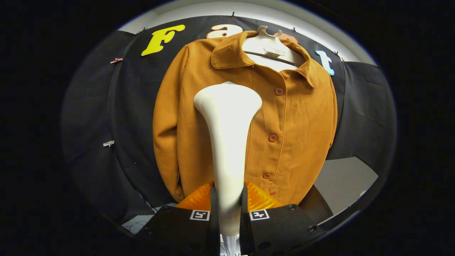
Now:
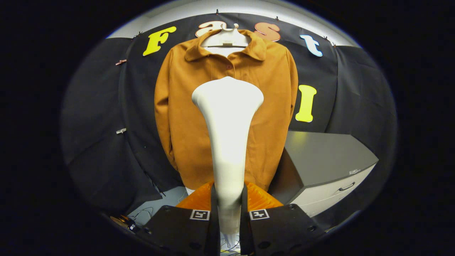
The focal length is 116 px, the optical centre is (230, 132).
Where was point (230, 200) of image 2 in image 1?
moved
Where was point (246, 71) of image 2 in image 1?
[297, 100]
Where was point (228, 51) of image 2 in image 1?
[276, 65]
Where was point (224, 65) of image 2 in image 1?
[270, 87]
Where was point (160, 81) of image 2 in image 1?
[162, 95]
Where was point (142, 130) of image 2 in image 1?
[132, 145]
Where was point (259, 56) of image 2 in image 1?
[312, 82]
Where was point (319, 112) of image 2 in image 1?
hidden
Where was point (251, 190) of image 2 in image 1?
on the gripper
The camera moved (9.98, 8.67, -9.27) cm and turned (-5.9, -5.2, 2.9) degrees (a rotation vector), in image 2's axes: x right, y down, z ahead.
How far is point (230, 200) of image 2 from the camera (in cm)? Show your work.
Same point in image 1: it moved, so can't triangulate
Depth by eye ≈ 10.6 cm
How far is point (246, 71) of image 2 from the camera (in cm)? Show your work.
Same point in image 1: (297, 100)
Lens distortion: too large to triangulate
Depth by eye ≈ 26.3 cm
